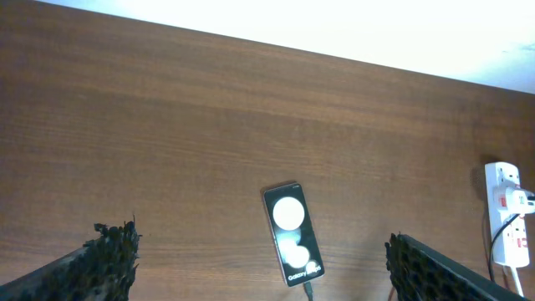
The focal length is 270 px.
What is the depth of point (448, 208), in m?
0.549
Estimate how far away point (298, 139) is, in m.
0.514
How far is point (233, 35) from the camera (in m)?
0.528
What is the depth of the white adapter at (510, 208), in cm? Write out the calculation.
Real span ~ 20.7 cm
Opposite edges: (507, 163), (516, 267)
Span in pixels = sqrt((516 - 507)**2 + (267 - 163)**2) = 104 px
Distance = focal length * real span / span in pixels = 270 * 20.7 / 104 = 53.7 cm
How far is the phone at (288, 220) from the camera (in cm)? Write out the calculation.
Real span ~ 16.6 cm
Opposite edges: (279, 186), (306, 281)
Span in pixels = sqrt((306 - 279)**2 + (281 - 186)**2) = 99 px
Distance = focal length * real span / span in pixels = 270 * 16.6 / 99 = 45.3 cm
